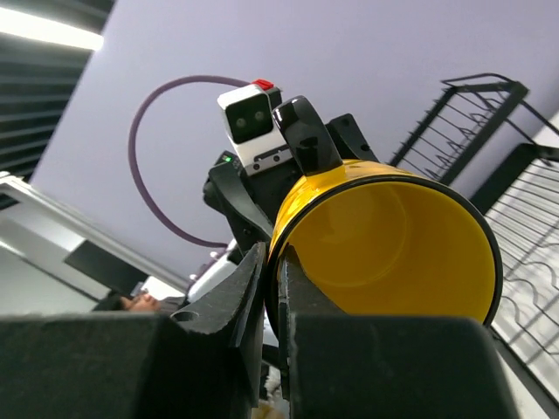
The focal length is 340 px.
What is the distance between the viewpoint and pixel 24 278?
9.905 ft

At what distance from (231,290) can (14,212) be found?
3.937m

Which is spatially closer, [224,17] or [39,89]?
[224,17]

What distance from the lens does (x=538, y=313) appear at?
0.472 m

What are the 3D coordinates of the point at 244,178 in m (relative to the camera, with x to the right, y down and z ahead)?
(-0.036, -0.026, 0.304)

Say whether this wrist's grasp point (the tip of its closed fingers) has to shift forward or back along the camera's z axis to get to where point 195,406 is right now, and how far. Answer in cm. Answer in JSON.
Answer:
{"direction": "back", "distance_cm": 10.3}

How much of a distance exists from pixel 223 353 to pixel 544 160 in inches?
29.59

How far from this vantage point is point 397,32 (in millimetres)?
692

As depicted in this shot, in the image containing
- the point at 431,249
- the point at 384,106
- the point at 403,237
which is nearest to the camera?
the point at 431,249

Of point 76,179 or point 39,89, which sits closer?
point 76,179

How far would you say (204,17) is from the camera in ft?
2.258

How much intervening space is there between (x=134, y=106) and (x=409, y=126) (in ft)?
1.985

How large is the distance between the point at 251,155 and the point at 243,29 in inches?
19.69

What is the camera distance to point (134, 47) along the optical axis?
2.326 feet

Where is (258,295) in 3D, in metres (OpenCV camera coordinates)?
(-0.008, 0.024, 0.094)

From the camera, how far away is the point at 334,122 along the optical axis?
0.302 m

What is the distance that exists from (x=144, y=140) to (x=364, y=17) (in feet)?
1.764

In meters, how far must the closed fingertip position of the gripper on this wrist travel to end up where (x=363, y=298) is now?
0.073

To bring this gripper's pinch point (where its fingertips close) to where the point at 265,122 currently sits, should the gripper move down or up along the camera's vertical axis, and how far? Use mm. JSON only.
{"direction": "up", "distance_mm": 95}

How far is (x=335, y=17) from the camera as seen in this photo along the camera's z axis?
0.685 meters

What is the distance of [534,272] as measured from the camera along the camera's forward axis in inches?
20.58

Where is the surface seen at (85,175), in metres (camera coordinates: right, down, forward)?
(-0.475, -0.077, 0.803)

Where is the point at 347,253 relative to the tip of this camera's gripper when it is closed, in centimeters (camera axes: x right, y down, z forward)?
(4.2, 0.9, 5.4)

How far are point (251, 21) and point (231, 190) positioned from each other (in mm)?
558

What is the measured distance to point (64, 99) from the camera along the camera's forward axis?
9.825 ft

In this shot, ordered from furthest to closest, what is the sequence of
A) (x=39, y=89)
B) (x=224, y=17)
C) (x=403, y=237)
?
(x=39, y=89)
(x=224, y=17)
(x=403, y=237)
